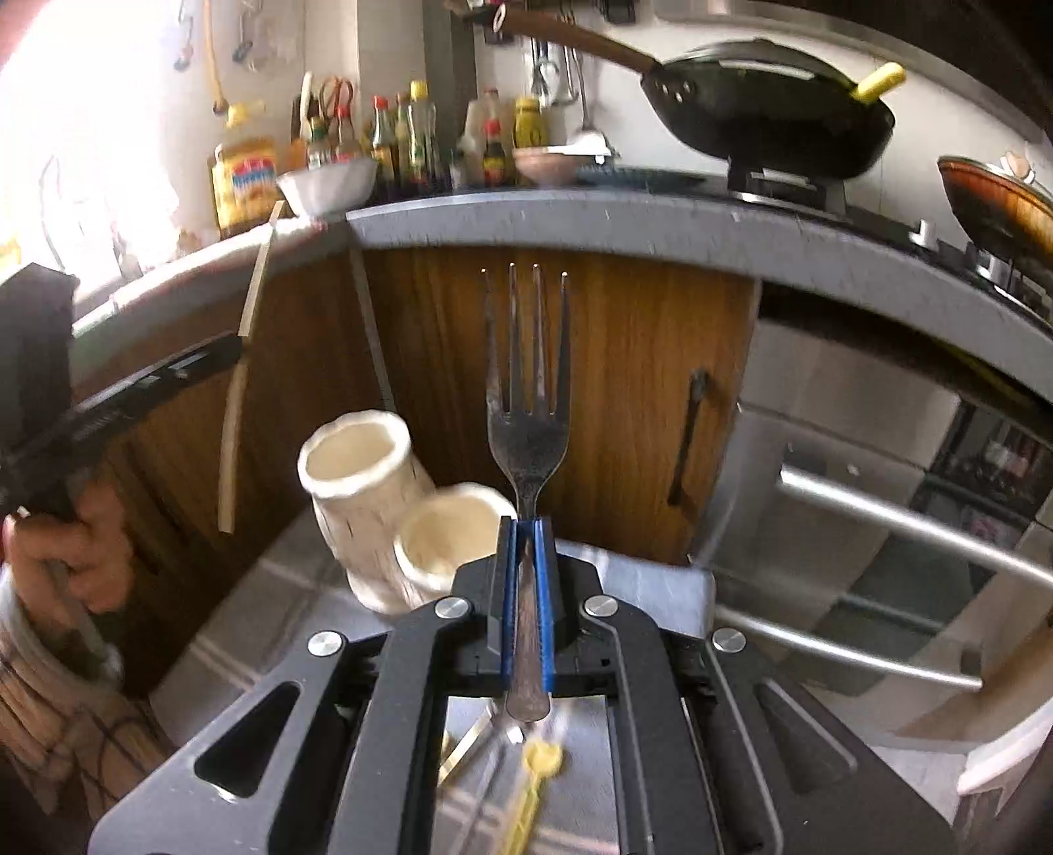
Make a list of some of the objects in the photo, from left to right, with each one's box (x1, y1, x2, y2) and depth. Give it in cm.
1. white bowl: [277, 156, 378, 218]; 53.7 cm
2. white ceramic cup: [297, 410, 434, 614]; 23.9 cm
3. glass sauce bottle: [371, 95, 398, 201]; 61.6 cm
4. white ceramic cup: [394, 483, 516, 599]; 27.4 cm
5. glass sauce bottle: [408, 80, 437, 192]; 58.6 cm
6. glass sauce bottle: [482, 118, 507, 187]; 72.5 cm

